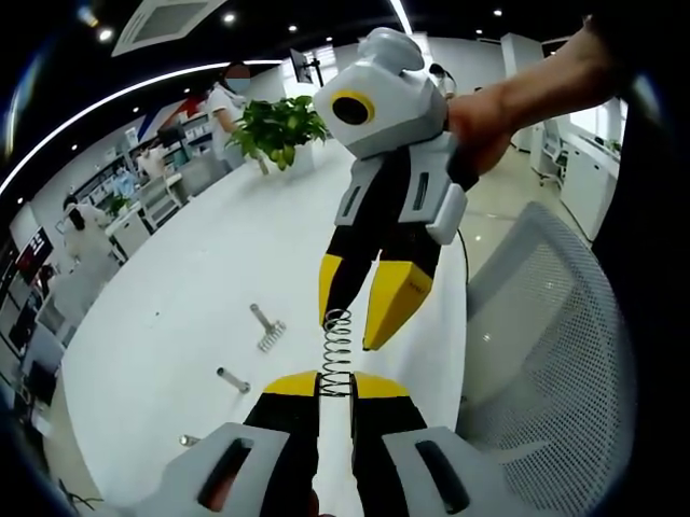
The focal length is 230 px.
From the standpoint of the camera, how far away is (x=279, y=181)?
80.2 cm

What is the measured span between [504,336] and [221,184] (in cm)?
128.5

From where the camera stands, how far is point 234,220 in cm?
63.5

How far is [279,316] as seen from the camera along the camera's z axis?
0.334 meters

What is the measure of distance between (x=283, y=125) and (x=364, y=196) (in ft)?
2.090

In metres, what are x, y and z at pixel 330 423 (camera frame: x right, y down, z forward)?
(-0.009, 0.169, 0.208)

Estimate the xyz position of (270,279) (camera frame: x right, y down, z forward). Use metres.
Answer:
(-0.125, 0.019, 0.399)

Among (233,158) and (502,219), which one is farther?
(502,219)

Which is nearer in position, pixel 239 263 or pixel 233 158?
pixel 239 263

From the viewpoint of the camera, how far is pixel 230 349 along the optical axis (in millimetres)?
303

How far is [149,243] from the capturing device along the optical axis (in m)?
0.741

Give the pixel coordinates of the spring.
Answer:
(337,350)

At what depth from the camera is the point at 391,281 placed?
0.109m

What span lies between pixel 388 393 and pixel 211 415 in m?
0.281

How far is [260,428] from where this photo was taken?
0.186 feet

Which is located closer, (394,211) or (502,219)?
(394,211)

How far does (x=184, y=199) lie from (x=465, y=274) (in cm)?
325.1

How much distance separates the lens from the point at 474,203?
1915mm
